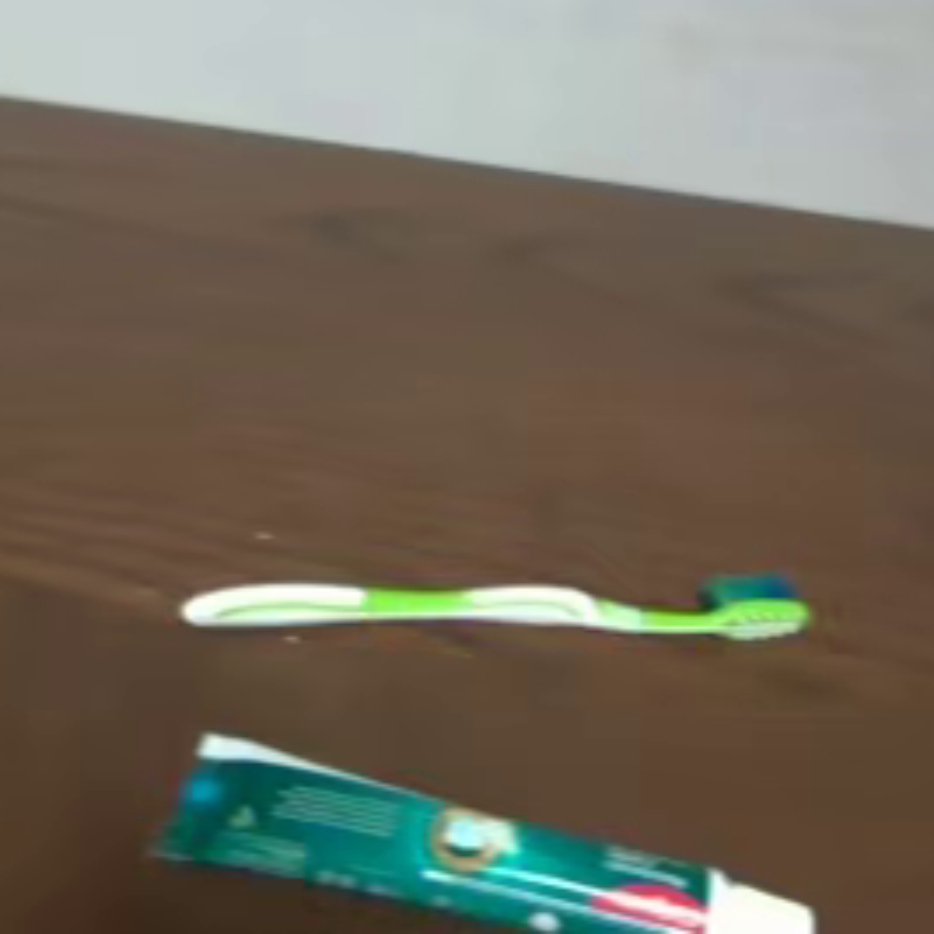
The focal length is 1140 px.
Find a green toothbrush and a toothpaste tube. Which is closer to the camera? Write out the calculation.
Green toothbrush: pixel (753, 610), depth ≈ 34.8 cm
Toothpaste tube: pixel (281, 816), depth ≈ 26.0 cm
Comparison: 26.0 < 34.8
Answer: toothpaste tube
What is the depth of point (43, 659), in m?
0.301
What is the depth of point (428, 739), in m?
0.296
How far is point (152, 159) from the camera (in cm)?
56.4
